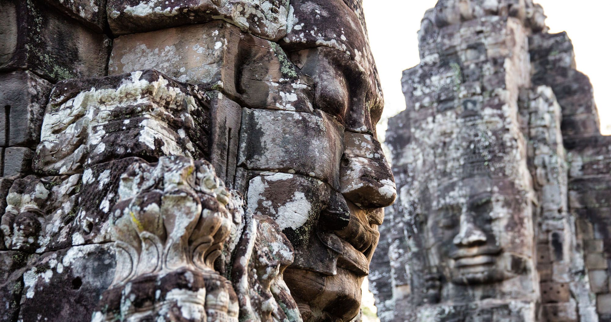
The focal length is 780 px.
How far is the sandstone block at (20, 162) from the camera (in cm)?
326.0
